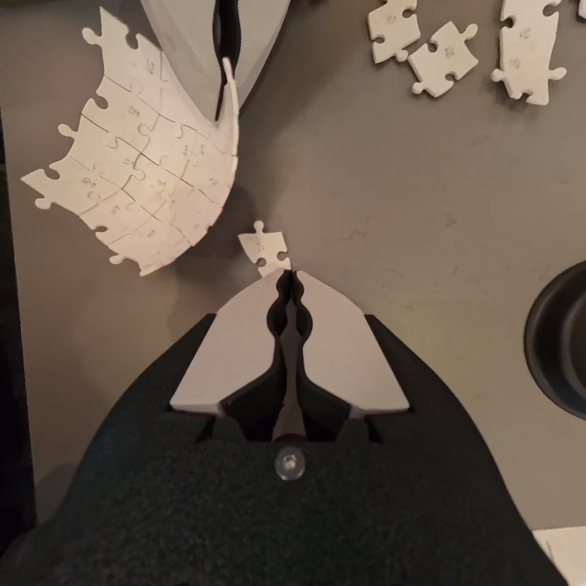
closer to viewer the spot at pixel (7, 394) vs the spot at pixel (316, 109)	spot at pixel (316, 109)
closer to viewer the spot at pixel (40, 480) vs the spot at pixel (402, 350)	spot at pixel (402, 350)
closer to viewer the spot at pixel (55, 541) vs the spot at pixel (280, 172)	spot at pixel (55, 541)
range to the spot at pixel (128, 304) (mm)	158
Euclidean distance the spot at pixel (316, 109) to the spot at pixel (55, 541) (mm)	188
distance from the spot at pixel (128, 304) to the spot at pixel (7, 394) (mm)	113
